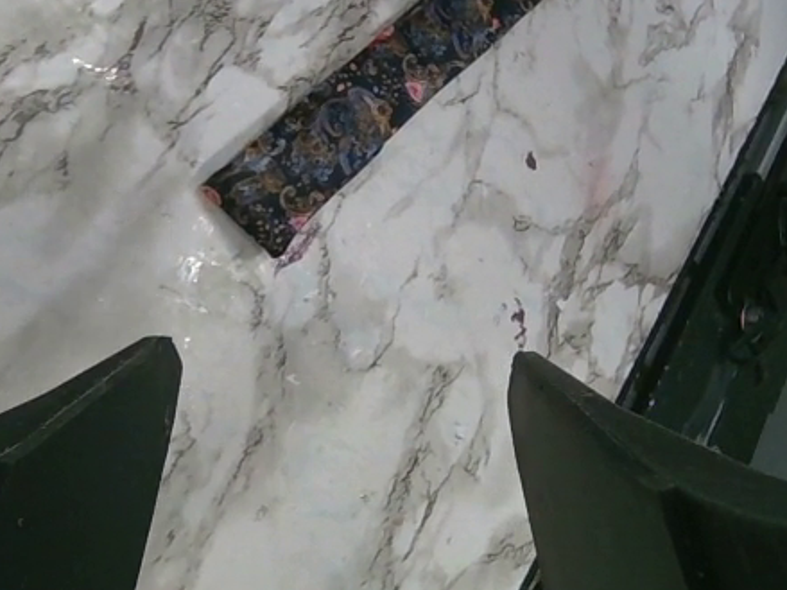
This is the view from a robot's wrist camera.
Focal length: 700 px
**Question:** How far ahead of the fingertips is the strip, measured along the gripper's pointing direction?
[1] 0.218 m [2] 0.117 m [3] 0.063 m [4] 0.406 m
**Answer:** 2

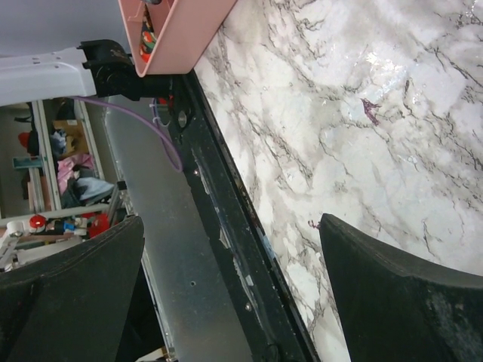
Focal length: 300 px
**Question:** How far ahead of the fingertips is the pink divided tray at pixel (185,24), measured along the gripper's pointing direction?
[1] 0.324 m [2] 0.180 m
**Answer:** 1

